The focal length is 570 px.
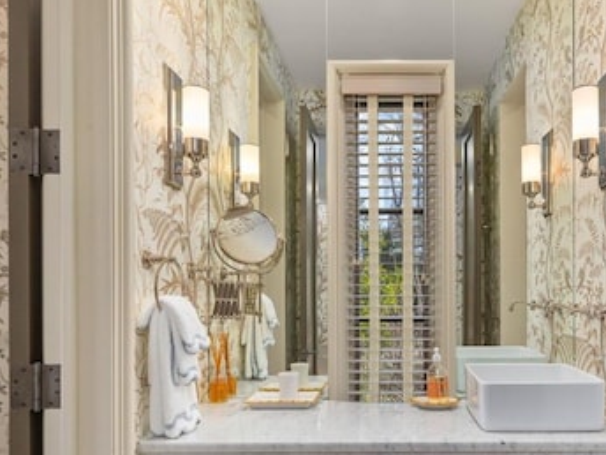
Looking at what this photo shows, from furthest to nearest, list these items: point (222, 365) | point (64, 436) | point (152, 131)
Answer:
1. point (222, 365)
2. point (152, 131)
3. point (64, 436)

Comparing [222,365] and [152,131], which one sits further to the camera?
[222,365]

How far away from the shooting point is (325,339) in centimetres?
221

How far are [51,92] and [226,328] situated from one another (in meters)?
1.05

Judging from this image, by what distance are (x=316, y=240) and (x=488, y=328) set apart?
761 millimetres

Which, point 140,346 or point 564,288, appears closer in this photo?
point 140,346

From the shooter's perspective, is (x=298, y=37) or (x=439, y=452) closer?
(x=439, y=452)

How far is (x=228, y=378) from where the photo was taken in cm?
216

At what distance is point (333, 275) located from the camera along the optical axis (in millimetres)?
2133

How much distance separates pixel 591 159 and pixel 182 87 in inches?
53.2

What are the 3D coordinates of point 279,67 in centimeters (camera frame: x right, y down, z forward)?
(-8, -64, 244)

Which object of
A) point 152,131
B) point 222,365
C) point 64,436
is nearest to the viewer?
point 64,436

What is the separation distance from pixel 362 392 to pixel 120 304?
969 mm

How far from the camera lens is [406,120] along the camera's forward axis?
219 centimetres

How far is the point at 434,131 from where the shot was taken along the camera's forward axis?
2.17 meters

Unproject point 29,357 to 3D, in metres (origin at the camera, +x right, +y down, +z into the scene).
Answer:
(-0.64, 0.32, 1.45)

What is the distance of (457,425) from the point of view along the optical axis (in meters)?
1.64

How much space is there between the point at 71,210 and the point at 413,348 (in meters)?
1.22

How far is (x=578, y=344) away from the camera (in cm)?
187

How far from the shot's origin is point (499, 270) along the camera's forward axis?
7.02 ft

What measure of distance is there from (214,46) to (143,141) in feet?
2.57

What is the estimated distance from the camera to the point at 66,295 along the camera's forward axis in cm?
148

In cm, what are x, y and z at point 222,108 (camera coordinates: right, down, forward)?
(-29, -45, 232)
